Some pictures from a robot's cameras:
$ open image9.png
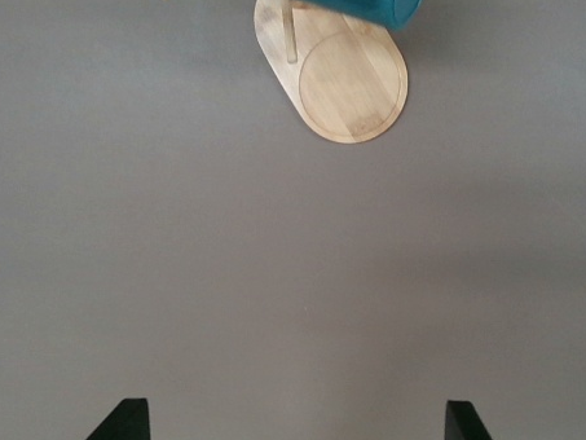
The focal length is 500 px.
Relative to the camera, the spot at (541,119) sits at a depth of 0.590 meters.
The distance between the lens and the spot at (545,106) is 0.587 meters.
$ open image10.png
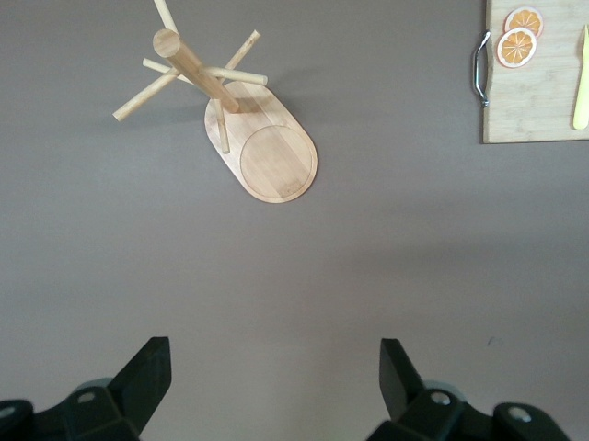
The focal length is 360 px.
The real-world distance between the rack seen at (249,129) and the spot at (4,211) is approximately 0.462 meters.
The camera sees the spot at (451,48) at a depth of 0.574 meters.
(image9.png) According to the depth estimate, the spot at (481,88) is 0.591 meters from the camera.
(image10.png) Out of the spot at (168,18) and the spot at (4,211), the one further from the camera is the spot at (4,211).
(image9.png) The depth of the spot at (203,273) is 0.675 meters.
